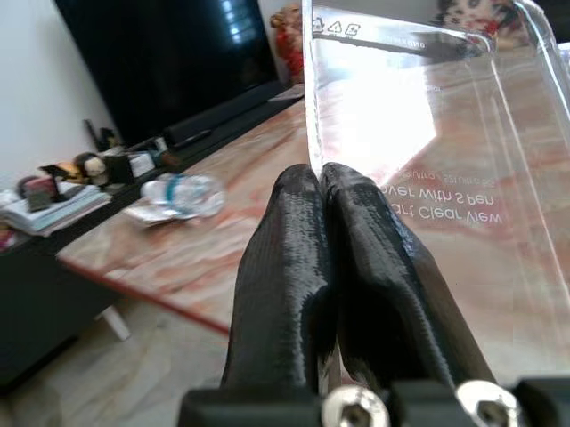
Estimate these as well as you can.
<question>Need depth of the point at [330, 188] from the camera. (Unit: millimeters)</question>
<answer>77mm.</answer>
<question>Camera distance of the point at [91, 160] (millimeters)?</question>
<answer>1078mm.</answer>
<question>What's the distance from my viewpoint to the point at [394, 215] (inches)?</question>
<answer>2.7in.</answer>
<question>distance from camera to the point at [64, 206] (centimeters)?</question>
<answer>90.9cm.</answer>
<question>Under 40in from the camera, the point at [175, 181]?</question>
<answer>Yes.</answer>
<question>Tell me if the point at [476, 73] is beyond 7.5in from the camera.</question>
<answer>No.</answer>
